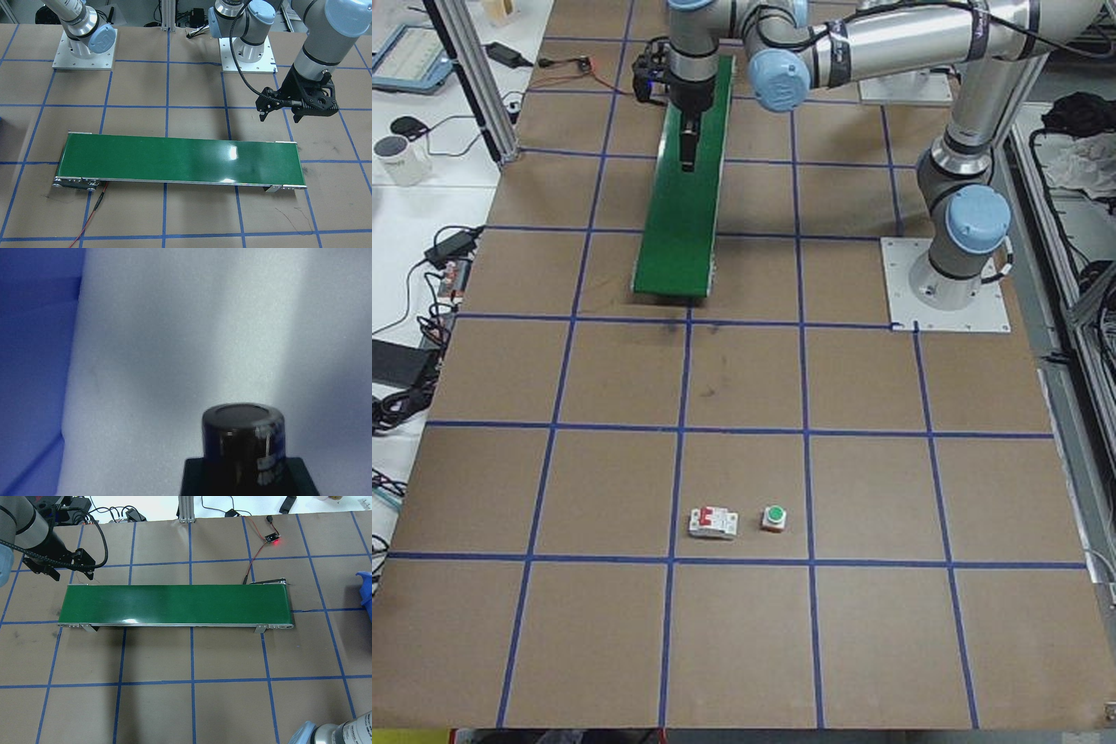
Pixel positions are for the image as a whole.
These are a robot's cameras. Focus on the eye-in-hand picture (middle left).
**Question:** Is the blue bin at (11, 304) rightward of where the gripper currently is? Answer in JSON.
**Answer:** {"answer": false}

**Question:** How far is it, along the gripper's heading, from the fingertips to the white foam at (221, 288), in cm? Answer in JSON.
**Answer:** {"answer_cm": 5.9}

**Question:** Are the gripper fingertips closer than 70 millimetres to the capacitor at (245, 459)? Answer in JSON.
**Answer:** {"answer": true}

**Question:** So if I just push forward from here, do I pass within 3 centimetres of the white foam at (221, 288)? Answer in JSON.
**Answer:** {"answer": false}

